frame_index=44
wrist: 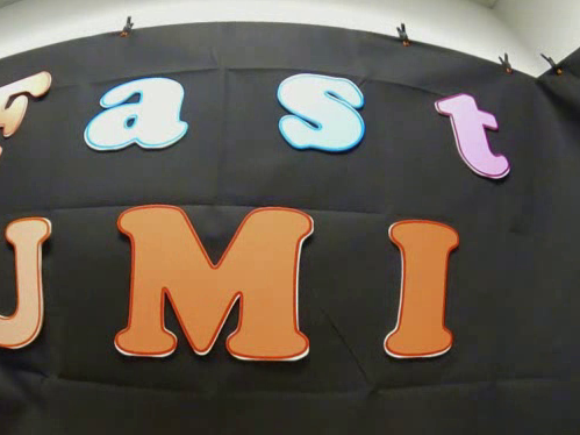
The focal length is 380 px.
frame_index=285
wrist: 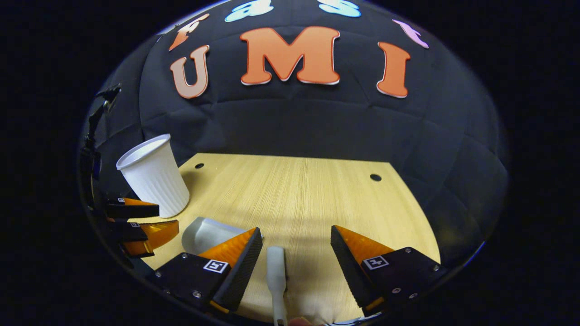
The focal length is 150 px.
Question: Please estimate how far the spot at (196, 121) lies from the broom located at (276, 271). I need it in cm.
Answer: 74.5 centimeters or so.

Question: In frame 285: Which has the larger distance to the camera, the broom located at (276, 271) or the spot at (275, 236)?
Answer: That would be the spot at (275, 236).

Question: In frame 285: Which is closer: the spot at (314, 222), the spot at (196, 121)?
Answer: Should be the spot at (314, 222).

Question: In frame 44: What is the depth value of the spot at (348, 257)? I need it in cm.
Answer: Looks like 59.2 centimeters.

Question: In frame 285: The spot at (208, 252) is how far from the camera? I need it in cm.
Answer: About 8.3 centimeters.

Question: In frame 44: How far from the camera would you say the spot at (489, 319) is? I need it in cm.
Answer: The spot at (489, 319) sits about 59.4 centimeters away.

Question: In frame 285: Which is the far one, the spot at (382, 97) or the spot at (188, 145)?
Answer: It would be the spot at (188, 145).

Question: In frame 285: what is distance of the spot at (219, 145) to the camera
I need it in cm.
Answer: Looks like 65.0 centimeters.

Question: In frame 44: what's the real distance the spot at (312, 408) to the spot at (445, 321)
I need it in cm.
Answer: It comes to 28.4 centimeters.

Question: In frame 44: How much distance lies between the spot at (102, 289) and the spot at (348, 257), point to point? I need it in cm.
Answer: ~40.0 centimeters

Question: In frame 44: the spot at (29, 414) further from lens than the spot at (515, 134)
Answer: Nope

